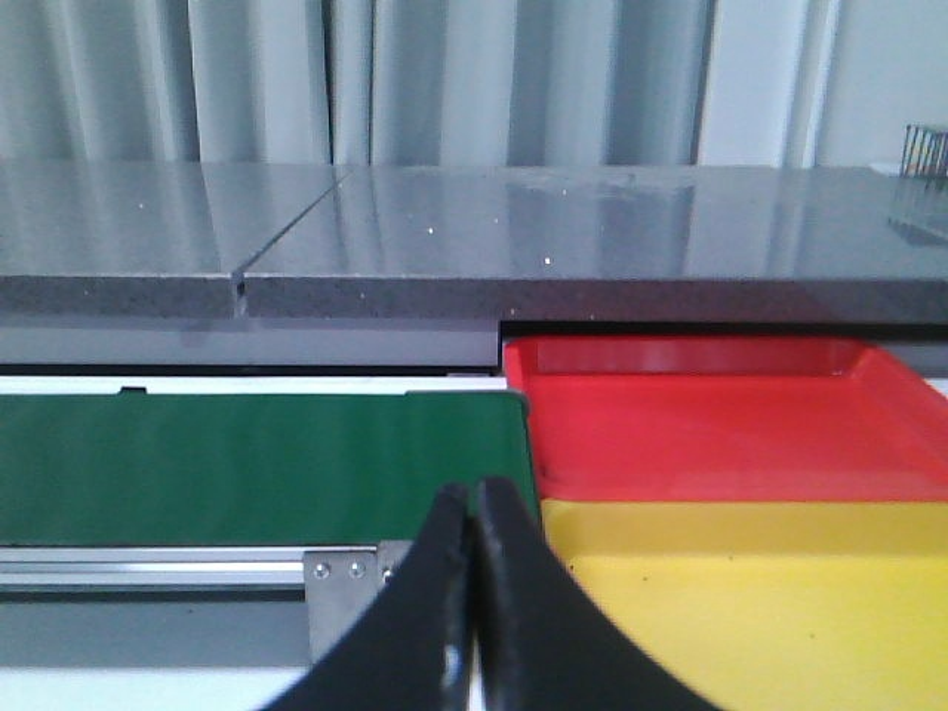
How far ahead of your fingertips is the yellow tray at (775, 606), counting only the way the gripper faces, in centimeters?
about 21.8 cm

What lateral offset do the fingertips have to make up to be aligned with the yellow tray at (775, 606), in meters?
0.157 m to the right

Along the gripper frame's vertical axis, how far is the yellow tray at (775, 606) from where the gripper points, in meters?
0.198 m down

